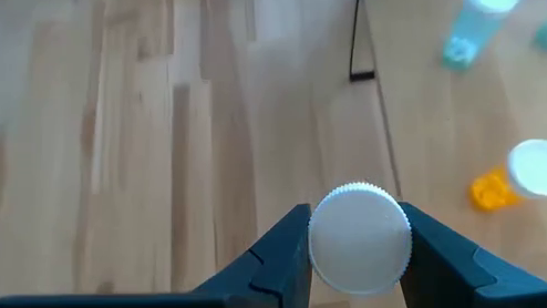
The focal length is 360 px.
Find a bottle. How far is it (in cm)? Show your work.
Pixel: (534, 176)
Edges: (513, 147), (525, 198)
Apparent span = sqrt((525 - 513)**2 + (198 - 147)**2) = 52 px
Physical span ~ 2.3 cm
Distance from the camera = focal length * physical span / apparent span = 360 * 2.3 / 52 = 15.9 cm
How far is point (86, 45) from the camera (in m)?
0.434
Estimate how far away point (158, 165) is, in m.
0.386
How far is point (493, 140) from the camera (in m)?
0.230
